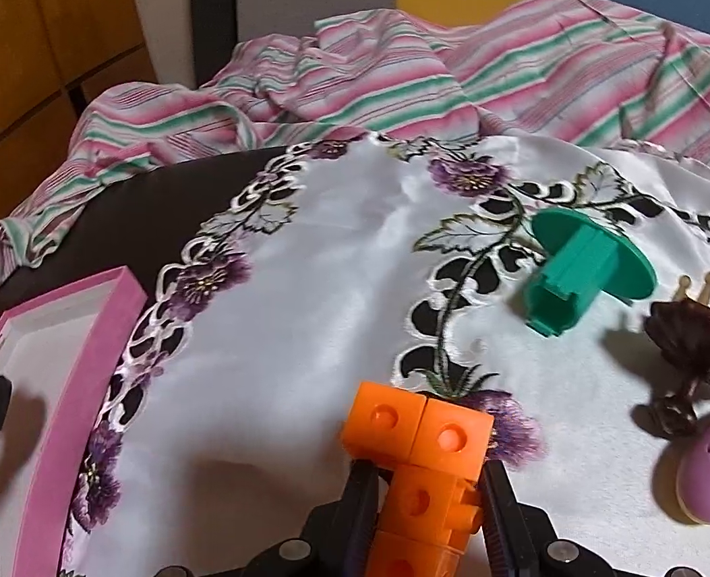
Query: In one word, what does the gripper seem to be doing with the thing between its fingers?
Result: Grasping
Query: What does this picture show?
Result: A black gripper is at some joined orange blocks above a white cloth embroidered with purple flowers, with a green plastic piece, a pink-edged box and other small items around it.
Query: Let me check the distance from the dark table located at <206, 189> to the white embroidered cloth located at <307, 309>.
Result: approx. 0.214m
Query: Less than 0.3m between the lens and the white embroidered cloth located at <307, 309>? Yes or no?
Result: yes
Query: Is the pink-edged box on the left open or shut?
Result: Open at the top
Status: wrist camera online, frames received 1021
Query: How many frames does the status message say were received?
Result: The status message says 1021 frames were received.
Query: how far away is the dark table located at <206, 189> from the camera in this shot
Result: approx. 0.365m
